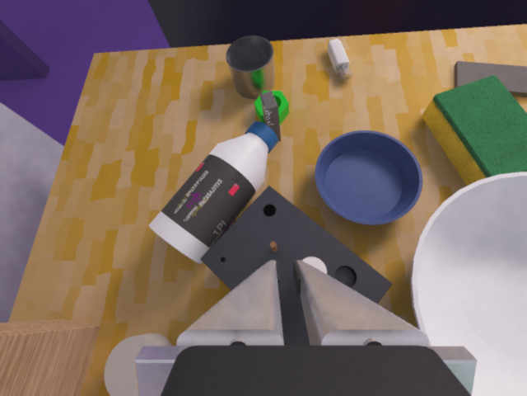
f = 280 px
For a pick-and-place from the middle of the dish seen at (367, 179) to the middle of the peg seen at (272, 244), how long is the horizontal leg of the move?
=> Around 10.6 centimeters.
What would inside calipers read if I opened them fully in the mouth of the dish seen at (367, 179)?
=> Around 8.6 centimeters.
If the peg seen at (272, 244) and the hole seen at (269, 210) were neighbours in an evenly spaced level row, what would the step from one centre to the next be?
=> Around 3.1 centimeters.
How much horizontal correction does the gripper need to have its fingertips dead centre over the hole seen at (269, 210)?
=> Around 5.3 centimeters.
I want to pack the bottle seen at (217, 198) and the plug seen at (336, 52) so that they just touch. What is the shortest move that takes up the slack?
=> Around 11.1 centimeters.
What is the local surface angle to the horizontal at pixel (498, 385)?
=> Around 33 degrees.
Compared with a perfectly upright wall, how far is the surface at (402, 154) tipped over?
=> Around 22 degrees.
